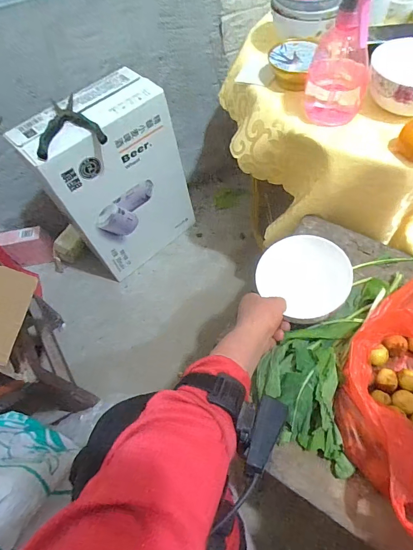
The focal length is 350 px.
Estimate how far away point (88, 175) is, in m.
0.737
